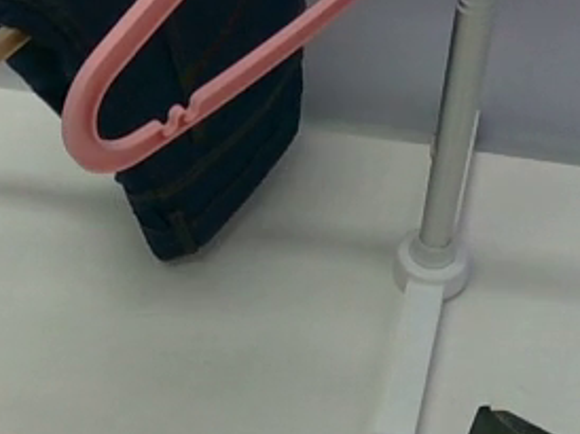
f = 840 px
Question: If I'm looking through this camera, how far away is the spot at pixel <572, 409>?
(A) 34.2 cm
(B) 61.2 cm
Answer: (B)

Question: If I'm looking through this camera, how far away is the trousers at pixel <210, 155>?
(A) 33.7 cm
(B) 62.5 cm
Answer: (B)

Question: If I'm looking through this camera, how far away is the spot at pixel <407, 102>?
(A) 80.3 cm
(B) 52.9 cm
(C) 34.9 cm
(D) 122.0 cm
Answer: (A)

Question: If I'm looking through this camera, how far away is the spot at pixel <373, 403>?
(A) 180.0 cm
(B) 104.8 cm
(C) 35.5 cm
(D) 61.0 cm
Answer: (D)

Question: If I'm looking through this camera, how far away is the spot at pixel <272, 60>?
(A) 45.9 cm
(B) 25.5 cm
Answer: (A)

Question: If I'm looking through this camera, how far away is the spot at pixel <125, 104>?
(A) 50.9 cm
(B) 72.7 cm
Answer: (A)

